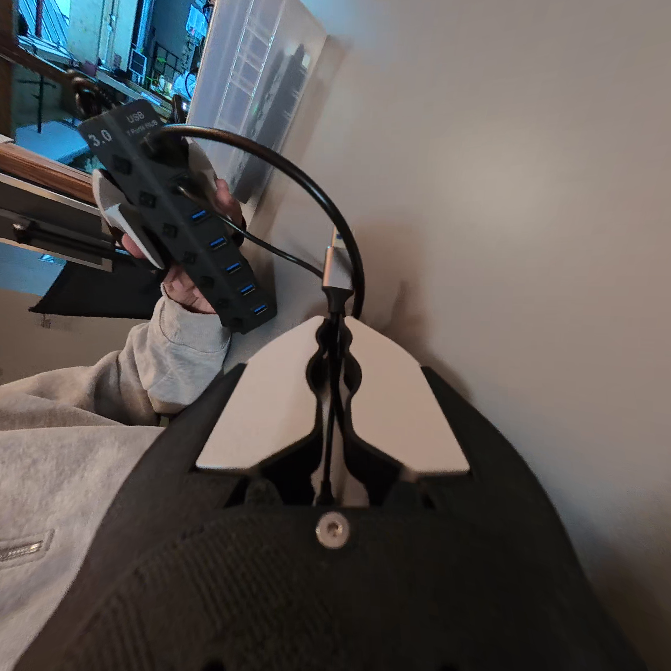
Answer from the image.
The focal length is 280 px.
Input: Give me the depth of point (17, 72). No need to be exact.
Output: about 412 cm
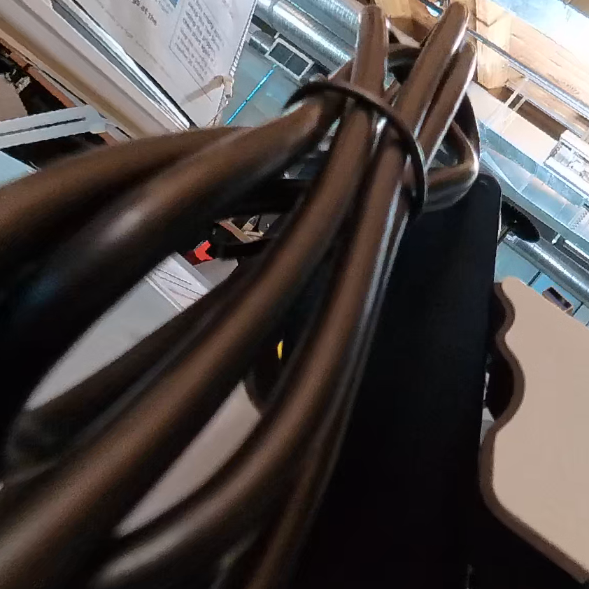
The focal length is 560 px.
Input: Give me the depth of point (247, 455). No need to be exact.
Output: about 6 cm
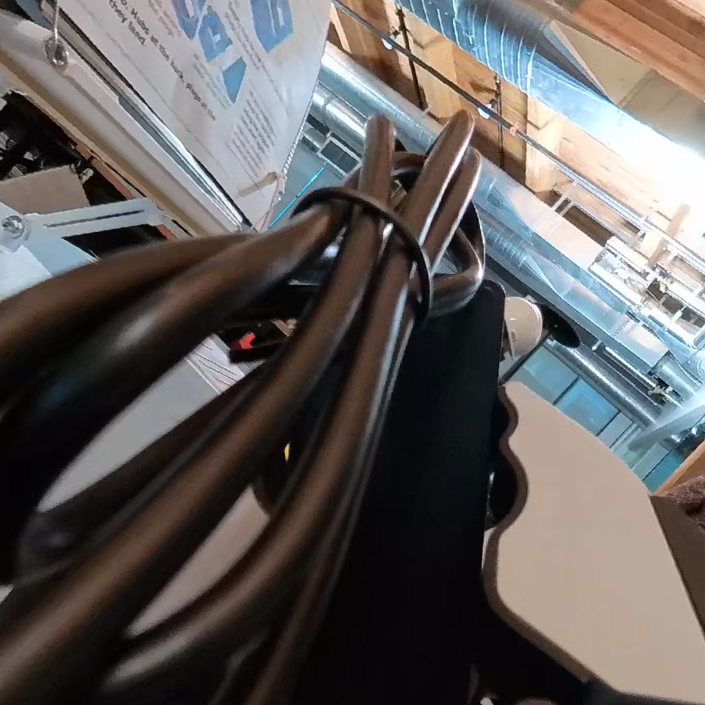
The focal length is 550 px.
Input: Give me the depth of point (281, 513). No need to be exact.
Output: about 6 cm
